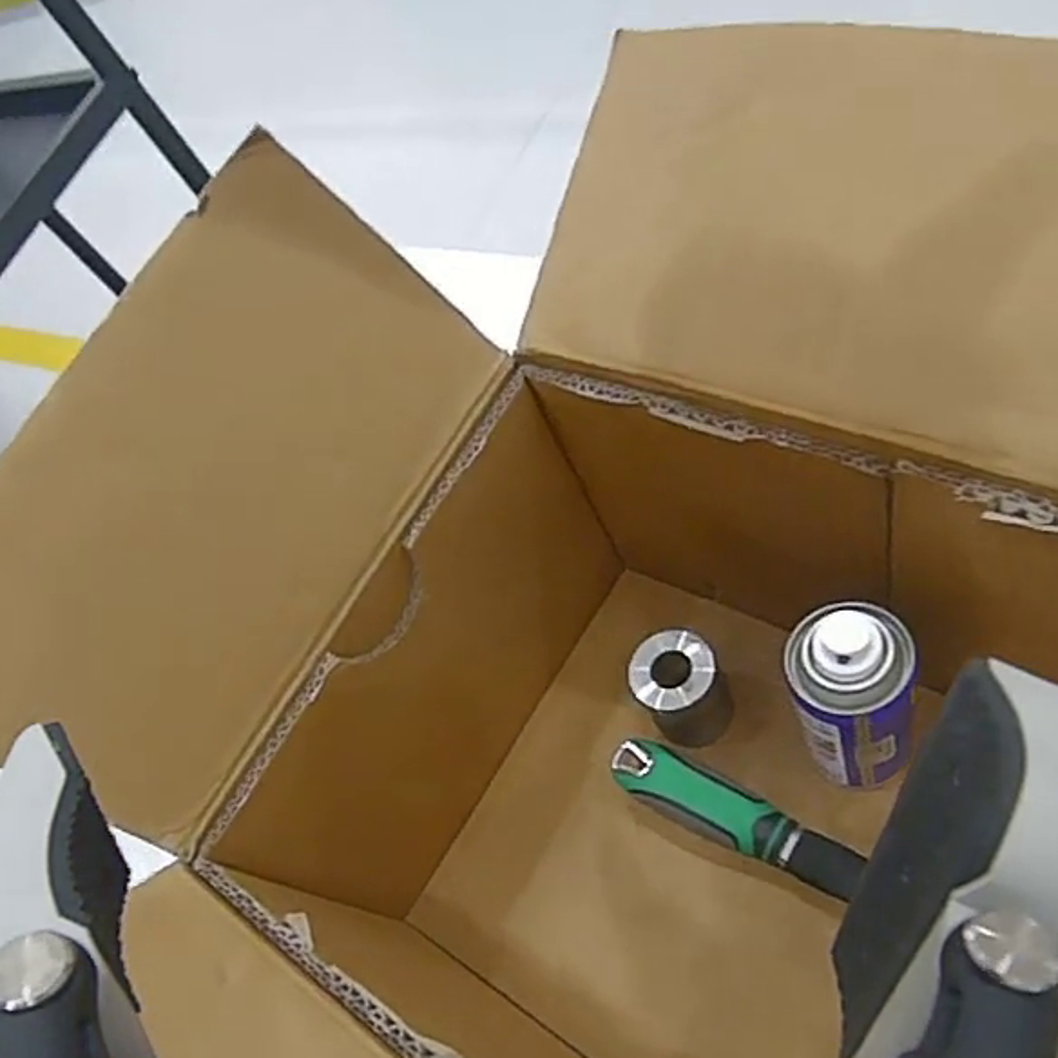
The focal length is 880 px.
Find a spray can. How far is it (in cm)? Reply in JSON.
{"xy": [848, 698], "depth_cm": 30.6}
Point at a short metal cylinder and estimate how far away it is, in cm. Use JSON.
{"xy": [685, 678], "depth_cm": 39.5}
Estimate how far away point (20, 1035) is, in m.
0.07
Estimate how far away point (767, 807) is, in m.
0.37
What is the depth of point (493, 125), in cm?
174.6
